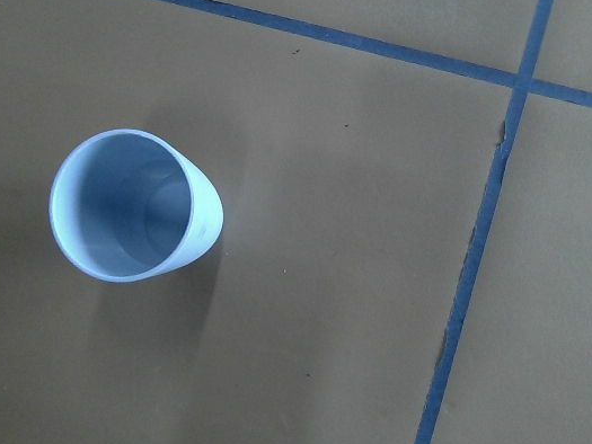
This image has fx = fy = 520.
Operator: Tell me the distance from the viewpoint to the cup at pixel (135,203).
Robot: roughly 35.8 centimetres
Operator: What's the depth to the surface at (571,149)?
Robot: roughly 34.7 centimetres
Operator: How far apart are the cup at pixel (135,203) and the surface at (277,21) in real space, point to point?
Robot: roughly 16.3 centimetres
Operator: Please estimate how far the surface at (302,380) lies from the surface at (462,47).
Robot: roughly 25.6 centimetres
